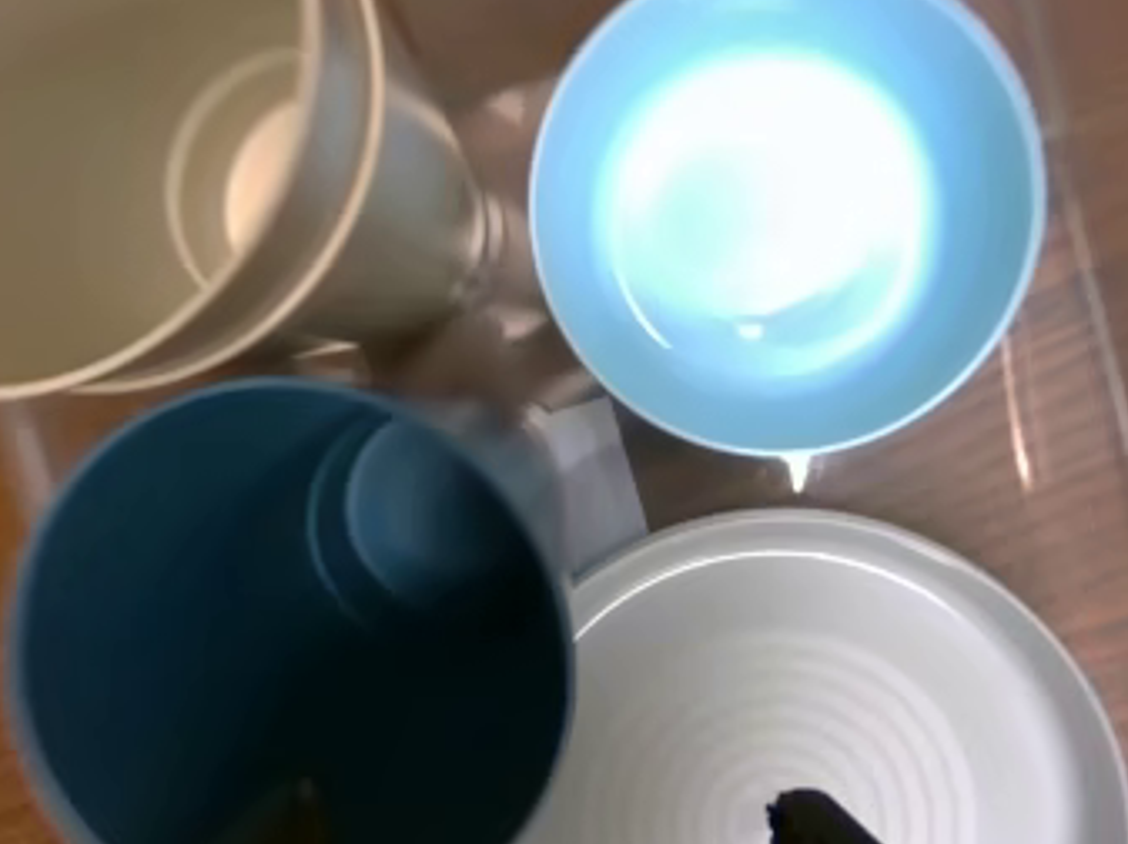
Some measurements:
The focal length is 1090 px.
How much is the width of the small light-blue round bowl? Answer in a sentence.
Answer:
The small light-blue round bowl measures 12.2cm across.
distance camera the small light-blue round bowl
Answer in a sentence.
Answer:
From the look of it, the small light-blue round bowl is 28.8cm from the camera.
